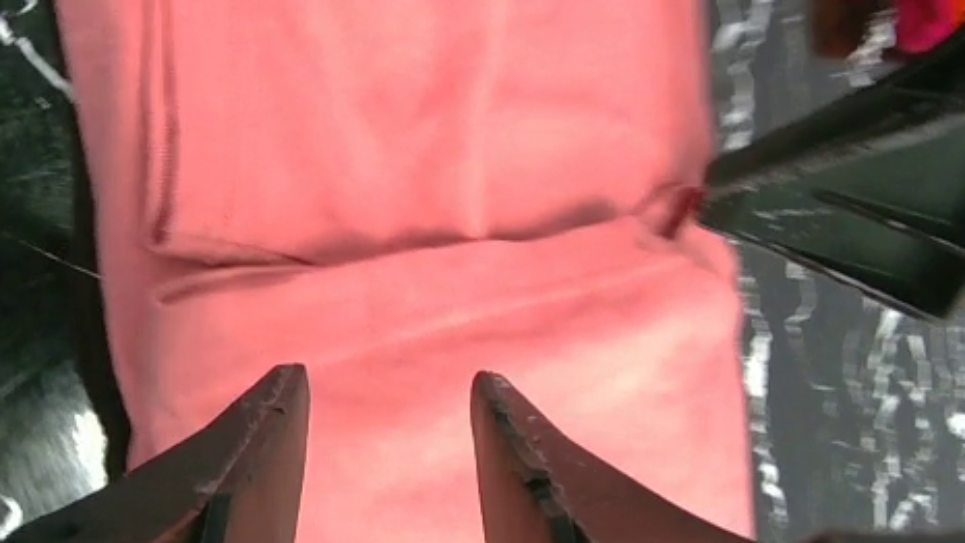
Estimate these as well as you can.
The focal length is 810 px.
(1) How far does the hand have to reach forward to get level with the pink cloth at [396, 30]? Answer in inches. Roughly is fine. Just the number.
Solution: 4
